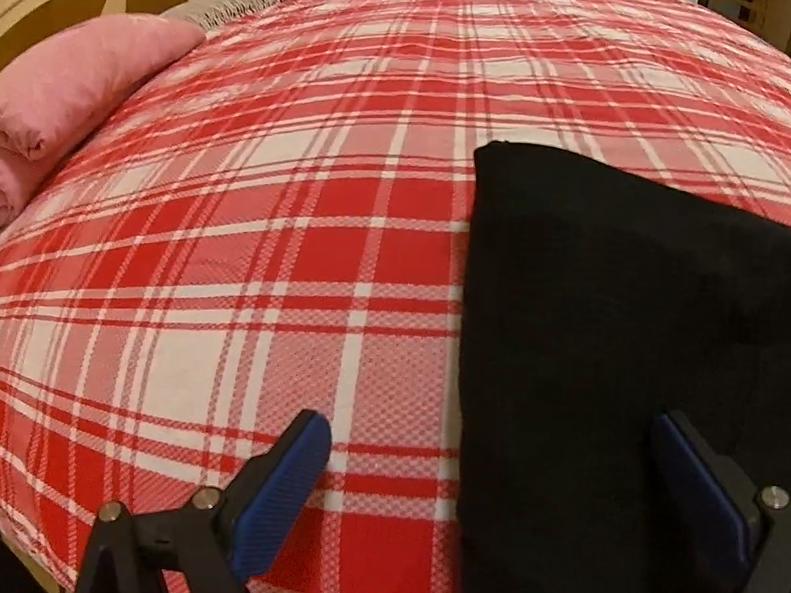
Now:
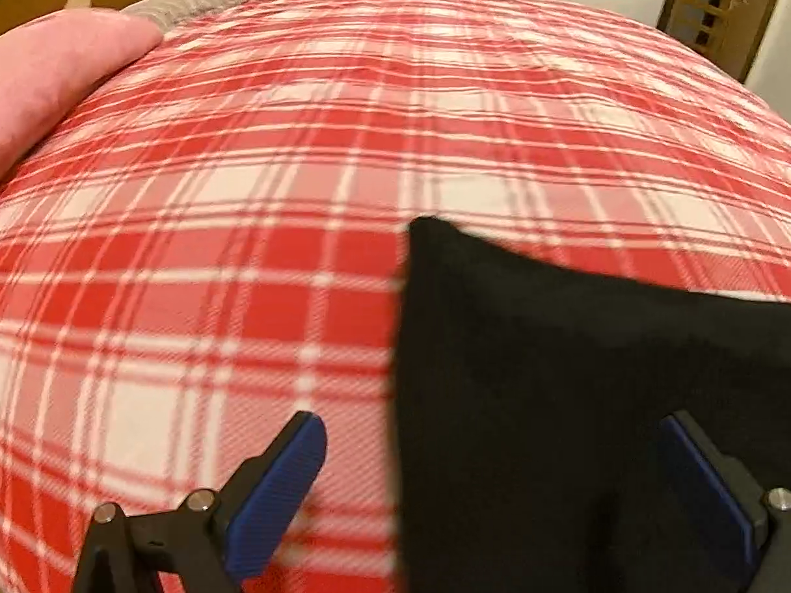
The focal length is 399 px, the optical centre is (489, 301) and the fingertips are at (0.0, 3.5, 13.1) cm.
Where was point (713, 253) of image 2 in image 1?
[772, 200]
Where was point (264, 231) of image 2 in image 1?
[317, 184]
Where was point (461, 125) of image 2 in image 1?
[512, 88]
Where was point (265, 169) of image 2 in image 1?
[316, 132]
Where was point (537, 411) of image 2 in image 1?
[604, 344]
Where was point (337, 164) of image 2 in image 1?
[390, 123]
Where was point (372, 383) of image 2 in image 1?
[429, 318]
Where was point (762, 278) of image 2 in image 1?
out of view
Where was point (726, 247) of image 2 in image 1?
[784, 196]
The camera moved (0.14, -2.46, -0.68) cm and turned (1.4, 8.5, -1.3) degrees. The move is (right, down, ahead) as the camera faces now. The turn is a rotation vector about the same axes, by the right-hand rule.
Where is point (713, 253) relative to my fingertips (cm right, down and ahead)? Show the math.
In image 1: (772, 200)
Lens distortion: too large to triangulate
Depth ≈ 24.7 cm
Right of the camera ≈ 15.7 cm
Down from the camera ≈ -3.4 cm
From the fingertips = (right, down, depth) - fingertips = (15.7, -3.4, 24.7) - (0.0, 3.5, 13.1) = (15.7, -6.9, 11.6) cm
Is that point where the fingertips would close? no
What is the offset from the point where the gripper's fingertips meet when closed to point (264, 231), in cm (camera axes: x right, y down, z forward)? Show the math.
In image 1: (317, 184)
Lens distortion: too large to triangulate
Depth ≈ 19.3 cm
Right of the camera ≈ -12.4 cm
Down from the camera ≈ -3.9 cm
From the fingertips = (right, down, depth) - fingertips = (-12.4, -3.9, 19.3) - (0.0, 3.5, 13.1) = (-12.4, -7.4, 6.2) cm
Is that point where the fingertips would close? no
